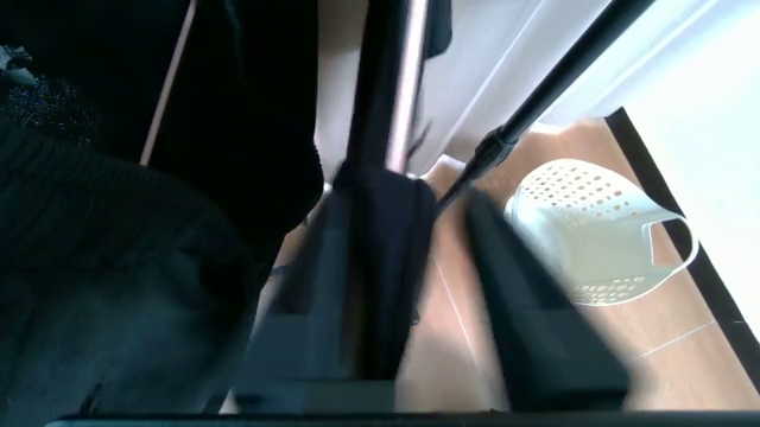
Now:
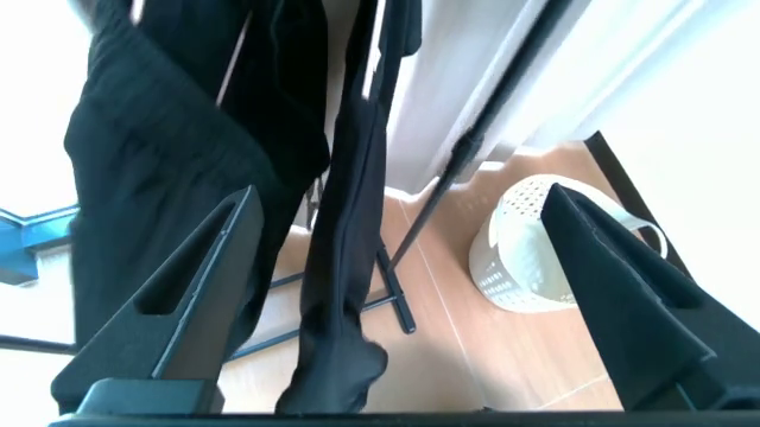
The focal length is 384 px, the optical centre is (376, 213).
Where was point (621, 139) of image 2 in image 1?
[647, 117]
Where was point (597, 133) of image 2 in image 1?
[621, 109]
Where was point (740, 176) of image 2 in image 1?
out of view
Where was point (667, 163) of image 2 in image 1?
[698, 145]
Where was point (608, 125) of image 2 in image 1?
[634, 101]
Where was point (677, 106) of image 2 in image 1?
[717, 82]
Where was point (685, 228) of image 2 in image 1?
[711, 217]
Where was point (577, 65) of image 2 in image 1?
hidden
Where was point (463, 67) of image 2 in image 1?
[485, 39]
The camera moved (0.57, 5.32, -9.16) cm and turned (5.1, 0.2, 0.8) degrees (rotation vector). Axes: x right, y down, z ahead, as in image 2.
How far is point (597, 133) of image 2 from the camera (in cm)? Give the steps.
In image 1: (621, 109)
Lens distortion: small
Corrected for the turn = (621, 109) rotated by (-5.1, -0.2, -0.8) degrees = (613, 142)
Parallax in x = 613 - 597 = 16 px
Pixels from centre = 613 - 376 = 237 px
Depth = (focal length × move right - pixels from centre × move ahead) / parallax = (384 × 0.57 - 237 × (-9.16)) / 16 = (218.88 - (-2170.92)) / 16 = 2389.8 / 16 = 149.4 cm
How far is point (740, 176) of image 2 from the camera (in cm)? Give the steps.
In image 1: out of view, so can't triangulate
Depth ≈ 111.7 cm
